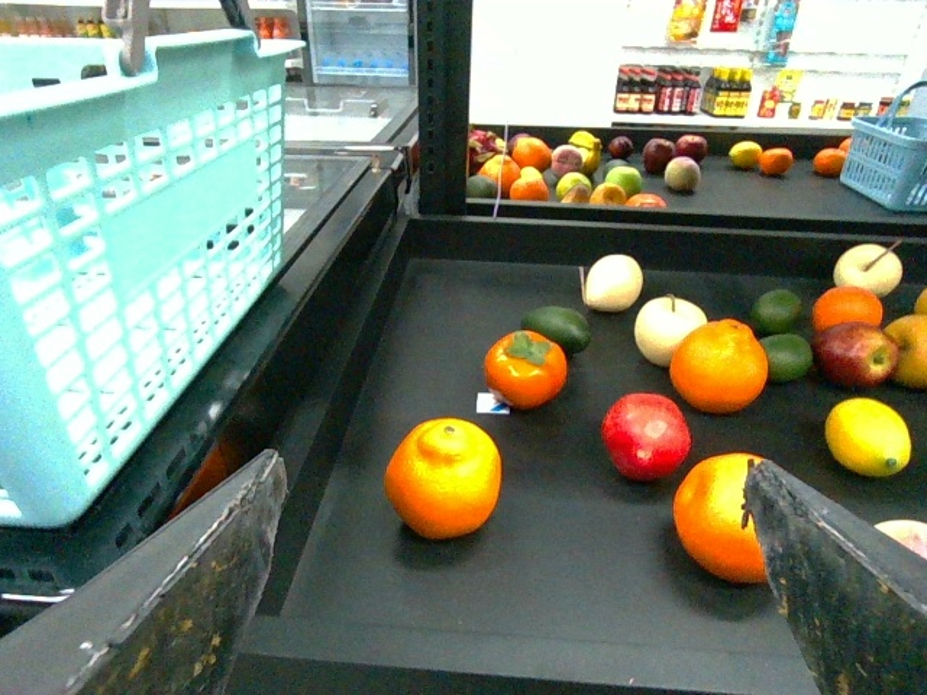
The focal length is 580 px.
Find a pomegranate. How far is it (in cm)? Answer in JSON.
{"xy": [648, 435], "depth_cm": 52.0}
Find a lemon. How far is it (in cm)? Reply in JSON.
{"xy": [866, 437], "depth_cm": 54.4}
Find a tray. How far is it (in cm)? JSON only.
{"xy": [435, 581], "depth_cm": 45.9}
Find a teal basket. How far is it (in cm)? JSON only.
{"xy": [129, 261], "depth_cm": 31.5}
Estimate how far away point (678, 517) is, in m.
0.471
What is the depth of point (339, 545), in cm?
48.4
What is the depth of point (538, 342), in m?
0.630
